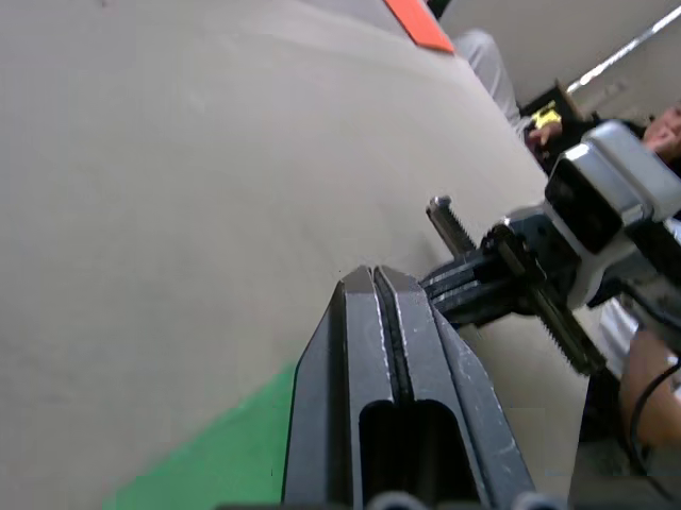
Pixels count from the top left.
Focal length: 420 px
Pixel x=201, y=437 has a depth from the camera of 12.6 centimeters.
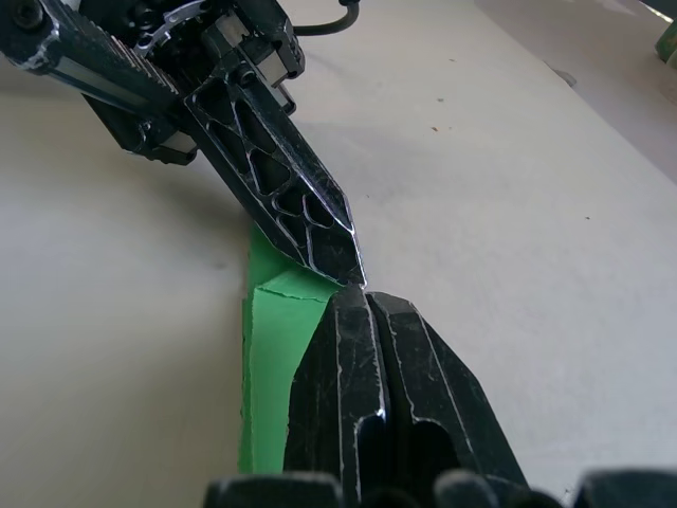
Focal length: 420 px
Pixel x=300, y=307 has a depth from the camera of 13.3 centimeters.
